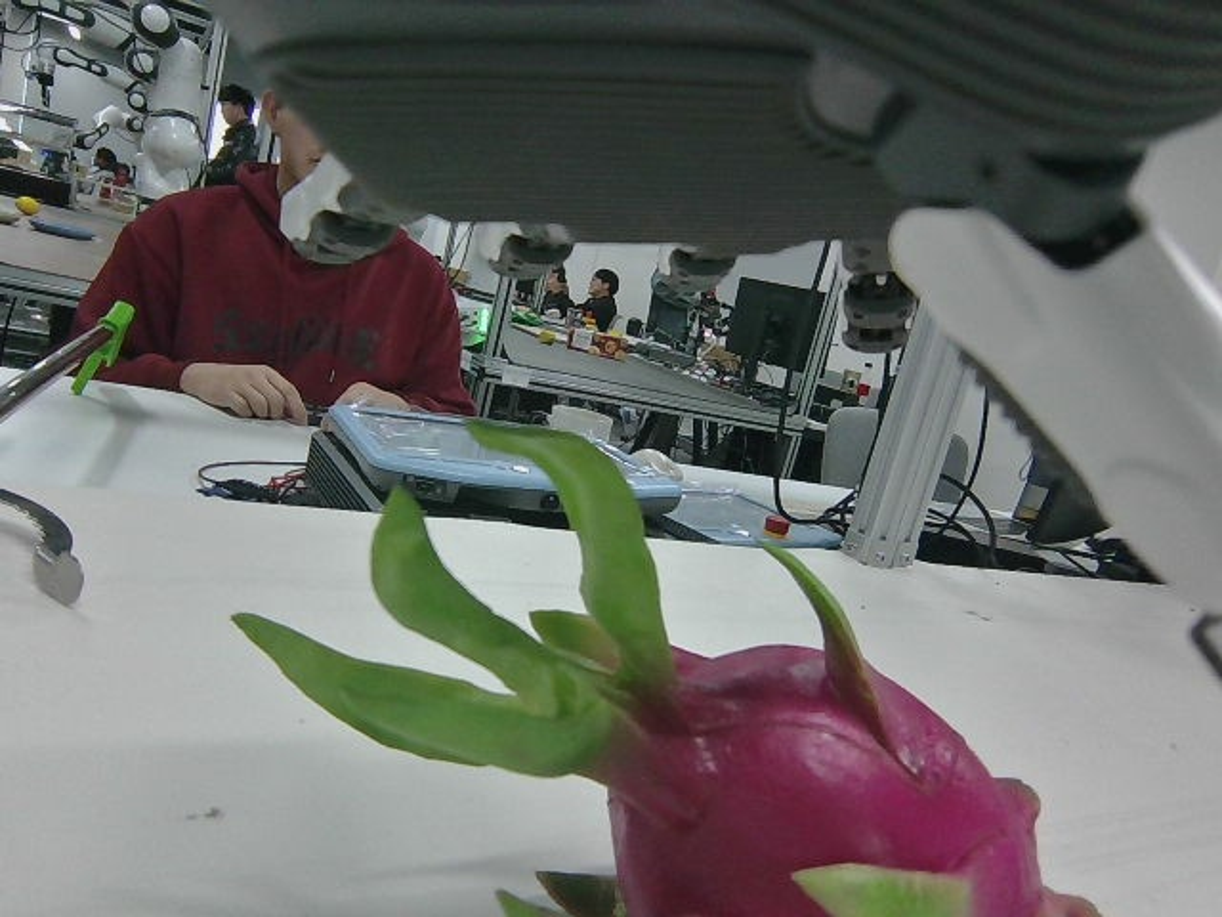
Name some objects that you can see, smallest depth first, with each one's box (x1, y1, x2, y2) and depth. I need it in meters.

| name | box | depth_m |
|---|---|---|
| pink dragon fruit | [235, 424, 1096, 917] | 0.201 |
| metal rod | [0, 325, 113, 422] | 0.653 |
| blue and black device | [306, 405, 682, 516] | 0.737 |
| metal rod | [842, 308, 970, 567] | 0.778 |

